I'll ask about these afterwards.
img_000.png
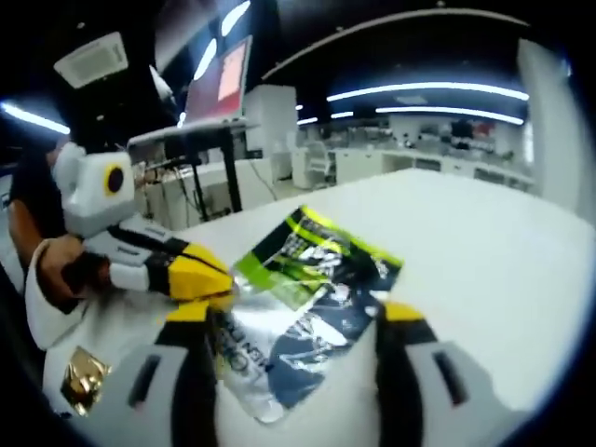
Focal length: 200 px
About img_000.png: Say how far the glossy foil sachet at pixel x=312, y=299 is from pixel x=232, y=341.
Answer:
6.2 centimetres
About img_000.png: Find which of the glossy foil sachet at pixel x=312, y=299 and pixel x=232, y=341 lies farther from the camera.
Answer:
the glossy foil sachet at pixel x=312, y=299
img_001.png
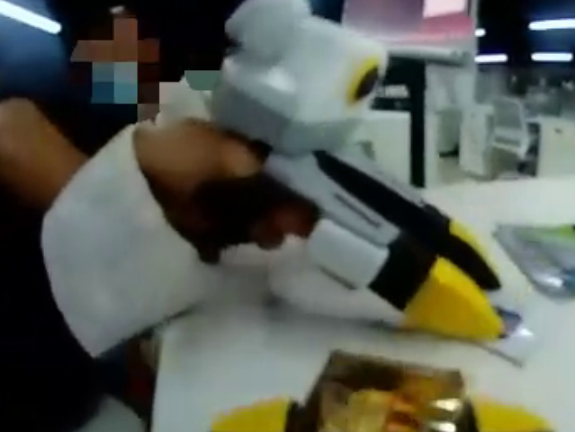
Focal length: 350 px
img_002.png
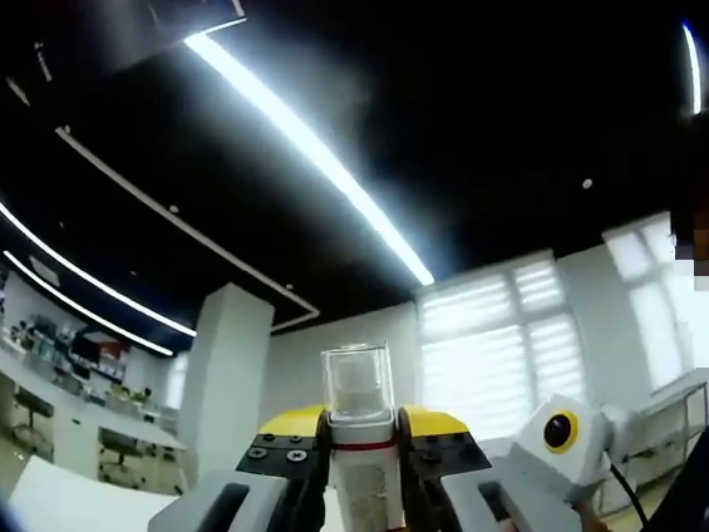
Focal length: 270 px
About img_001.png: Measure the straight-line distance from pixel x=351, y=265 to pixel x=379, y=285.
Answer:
1.6 centimetres
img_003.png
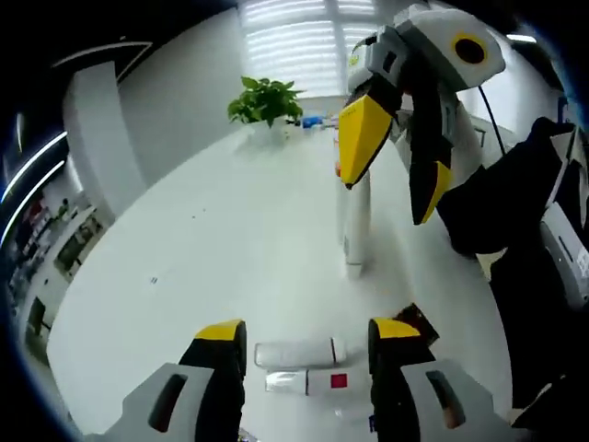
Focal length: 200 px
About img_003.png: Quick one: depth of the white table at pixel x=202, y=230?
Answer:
39.0 centimetres
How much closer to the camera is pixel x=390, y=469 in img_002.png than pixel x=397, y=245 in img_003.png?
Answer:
20.5 centimetres
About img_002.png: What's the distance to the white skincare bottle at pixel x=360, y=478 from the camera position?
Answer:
8.6 centimetres
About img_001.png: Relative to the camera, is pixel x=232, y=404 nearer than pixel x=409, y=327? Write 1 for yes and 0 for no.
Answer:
1
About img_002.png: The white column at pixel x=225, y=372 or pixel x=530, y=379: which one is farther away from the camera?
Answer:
the white column at pixel x=225, y=372
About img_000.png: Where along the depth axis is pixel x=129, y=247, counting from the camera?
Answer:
11.0 centimetres
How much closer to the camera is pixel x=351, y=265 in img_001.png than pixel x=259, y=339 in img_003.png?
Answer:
6.3 centimetres
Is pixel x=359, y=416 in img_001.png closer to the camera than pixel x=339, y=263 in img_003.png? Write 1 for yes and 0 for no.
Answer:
1
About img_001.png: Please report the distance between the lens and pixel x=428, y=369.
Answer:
12.3 centimetres
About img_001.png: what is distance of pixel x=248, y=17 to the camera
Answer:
14.4 centimetres
